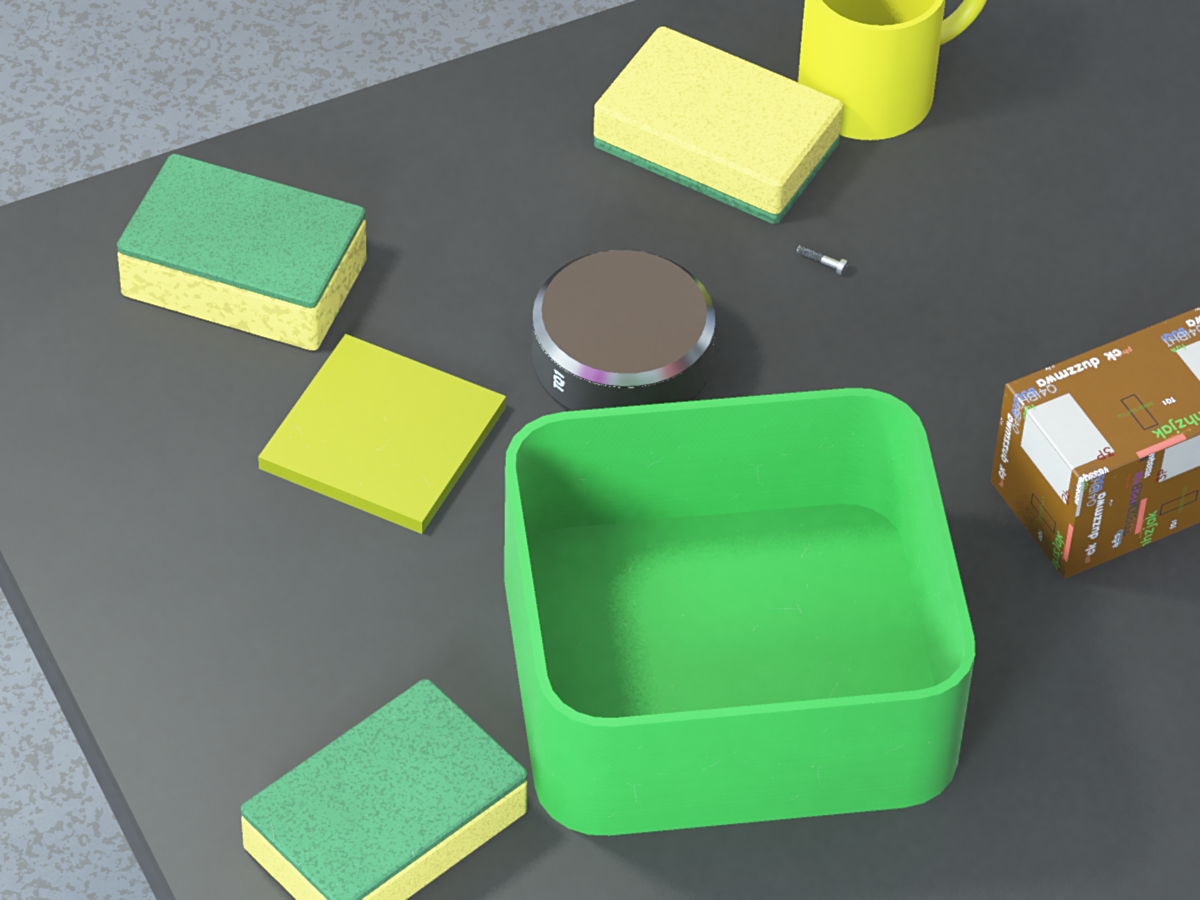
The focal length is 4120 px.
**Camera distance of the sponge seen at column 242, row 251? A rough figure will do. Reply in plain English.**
About 6 ft.

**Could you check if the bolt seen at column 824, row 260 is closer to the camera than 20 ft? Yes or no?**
Yes

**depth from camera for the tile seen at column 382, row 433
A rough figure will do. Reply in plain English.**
6 ft.

